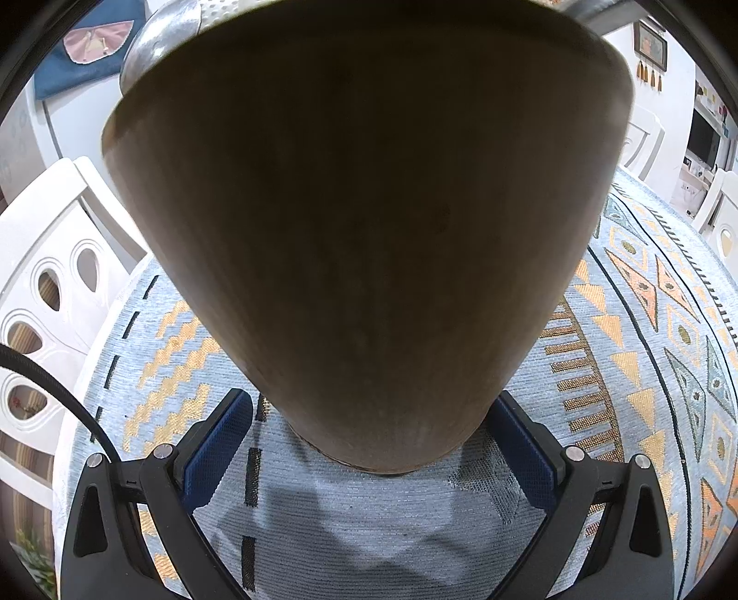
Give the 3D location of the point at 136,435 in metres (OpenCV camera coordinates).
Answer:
(-0.128, 0.070, 0.109)

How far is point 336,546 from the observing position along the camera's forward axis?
3.14 inches

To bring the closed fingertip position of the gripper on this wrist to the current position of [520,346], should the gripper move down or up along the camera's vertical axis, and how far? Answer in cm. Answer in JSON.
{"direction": "up", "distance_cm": 2.7}

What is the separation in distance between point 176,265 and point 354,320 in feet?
0.114

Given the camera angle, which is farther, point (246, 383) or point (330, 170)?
point (246, 383)

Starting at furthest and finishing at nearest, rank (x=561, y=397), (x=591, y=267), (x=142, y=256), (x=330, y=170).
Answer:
1. (x=142, y=256)
2. (x=591, y=267)
3. (x=561, y=397)
4. (x=330, y=170)

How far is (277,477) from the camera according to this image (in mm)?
99

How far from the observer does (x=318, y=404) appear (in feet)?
0.202

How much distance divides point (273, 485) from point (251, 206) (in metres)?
0.110

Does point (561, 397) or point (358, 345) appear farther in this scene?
point (561, 397)

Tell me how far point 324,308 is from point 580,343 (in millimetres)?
150

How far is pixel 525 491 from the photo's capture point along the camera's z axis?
0.224ft

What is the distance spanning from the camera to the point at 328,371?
5.2 centimetres

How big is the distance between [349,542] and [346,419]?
0.209 feet

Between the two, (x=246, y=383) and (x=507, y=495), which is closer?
(x=507, y=495)

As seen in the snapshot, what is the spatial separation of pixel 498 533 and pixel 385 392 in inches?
3.44

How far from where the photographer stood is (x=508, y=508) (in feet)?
0.266

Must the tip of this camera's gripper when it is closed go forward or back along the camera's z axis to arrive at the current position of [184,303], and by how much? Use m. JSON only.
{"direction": "forward", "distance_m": 0.040}

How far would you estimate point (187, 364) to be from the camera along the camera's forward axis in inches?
5.47

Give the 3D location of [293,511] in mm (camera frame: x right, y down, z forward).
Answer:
(-29, 80, 90)

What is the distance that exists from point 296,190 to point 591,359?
160 mm

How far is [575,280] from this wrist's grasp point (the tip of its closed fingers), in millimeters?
154

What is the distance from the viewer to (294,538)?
82 mm

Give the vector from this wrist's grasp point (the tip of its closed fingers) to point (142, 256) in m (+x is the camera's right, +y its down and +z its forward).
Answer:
(-0.296, -0.107, 0.157)

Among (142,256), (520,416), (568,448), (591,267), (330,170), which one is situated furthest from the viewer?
(142,256)

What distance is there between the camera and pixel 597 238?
18.0 cm

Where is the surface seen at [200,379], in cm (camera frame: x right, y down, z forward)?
(-8.9, 3.7, 13.3)
